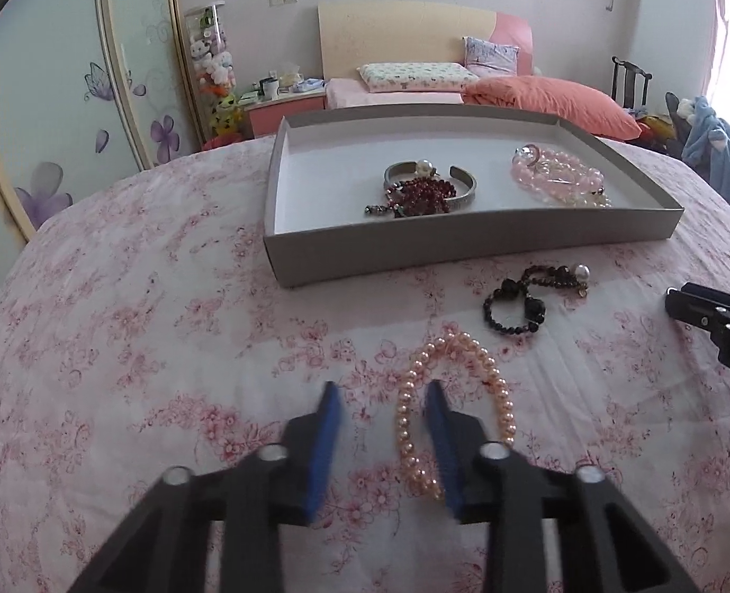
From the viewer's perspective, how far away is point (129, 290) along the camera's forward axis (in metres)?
0.178

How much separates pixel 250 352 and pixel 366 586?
110 millimetres

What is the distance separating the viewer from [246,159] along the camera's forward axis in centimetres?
29.2

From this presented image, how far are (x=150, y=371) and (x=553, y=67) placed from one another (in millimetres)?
2956

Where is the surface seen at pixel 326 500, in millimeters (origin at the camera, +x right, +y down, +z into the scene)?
(-15, 72, 98)

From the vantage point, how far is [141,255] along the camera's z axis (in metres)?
0.202

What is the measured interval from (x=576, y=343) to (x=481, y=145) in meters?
0.229

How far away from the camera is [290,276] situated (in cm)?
16.1

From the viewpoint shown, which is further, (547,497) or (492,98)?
(492,98)

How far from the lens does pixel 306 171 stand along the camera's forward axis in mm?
253

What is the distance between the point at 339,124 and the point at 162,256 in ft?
0.667

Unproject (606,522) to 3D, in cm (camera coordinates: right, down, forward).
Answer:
(5.0, 4.7, 4.1)

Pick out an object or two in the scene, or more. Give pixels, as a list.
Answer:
- pink pearl strand (403,420)

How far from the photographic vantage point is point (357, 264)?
0.162 m

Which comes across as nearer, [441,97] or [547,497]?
[547,497]

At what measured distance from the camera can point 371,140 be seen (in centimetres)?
28.9

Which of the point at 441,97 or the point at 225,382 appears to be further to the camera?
the point at 441,97

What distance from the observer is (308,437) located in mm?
83
